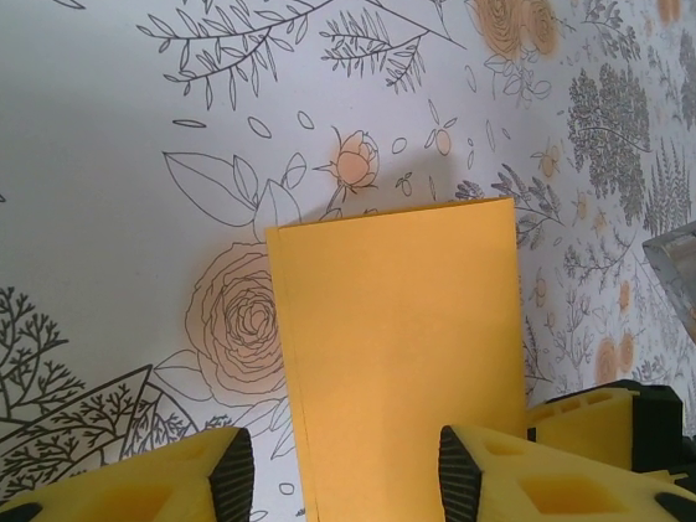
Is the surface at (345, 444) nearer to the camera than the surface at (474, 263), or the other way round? surface at (345, 444)
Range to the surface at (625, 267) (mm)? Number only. 327
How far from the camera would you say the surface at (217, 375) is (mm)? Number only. 112
